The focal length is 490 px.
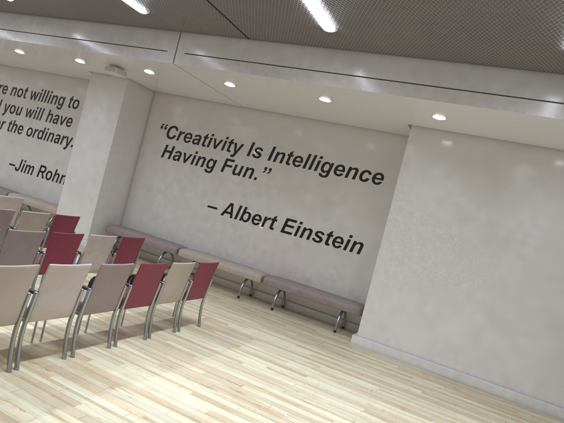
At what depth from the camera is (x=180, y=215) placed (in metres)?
10.1

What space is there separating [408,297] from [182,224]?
4.89 m

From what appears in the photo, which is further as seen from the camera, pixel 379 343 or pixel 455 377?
pixel 379 343

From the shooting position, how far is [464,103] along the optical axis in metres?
5.82

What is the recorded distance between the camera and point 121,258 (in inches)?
257

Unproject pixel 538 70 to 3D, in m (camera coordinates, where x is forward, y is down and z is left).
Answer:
(5.50, -1.60, -2.89)

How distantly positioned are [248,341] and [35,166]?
8263 millimetres

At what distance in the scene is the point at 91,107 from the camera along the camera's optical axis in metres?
10.1

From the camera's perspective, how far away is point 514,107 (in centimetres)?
560

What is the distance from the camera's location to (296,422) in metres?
4.27

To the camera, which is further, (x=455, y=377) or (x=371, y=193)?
(x=371, y=193)

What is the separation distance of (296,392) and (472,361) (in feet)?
10.7

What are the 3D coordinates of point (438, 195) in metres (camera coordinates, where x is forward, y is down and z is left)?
(7.32, -0.24, -2.34)

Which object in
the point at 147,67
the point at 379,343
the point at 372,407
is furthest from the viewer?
the point at 147,67

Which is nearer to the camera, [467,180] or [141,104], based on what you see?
[467,180]

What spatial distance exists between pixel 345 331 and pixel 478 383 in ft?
7.44

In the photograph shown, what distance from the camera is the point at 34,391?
3.64m

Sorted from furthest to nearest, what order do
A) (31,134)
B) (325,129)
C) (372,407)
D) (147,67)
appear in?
(31,134)
(325,129)
(147,67)
(372,407)

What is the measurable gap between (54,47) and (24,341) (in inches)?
239

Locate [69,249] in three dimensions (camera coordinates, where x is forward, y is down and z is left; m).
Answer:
(5.66, 0.43, 2.47)

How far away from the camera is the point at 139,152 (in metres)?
10.6

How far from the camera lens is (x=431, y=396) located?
5.95 meters

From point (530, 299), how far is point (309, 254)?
3682 millimetres
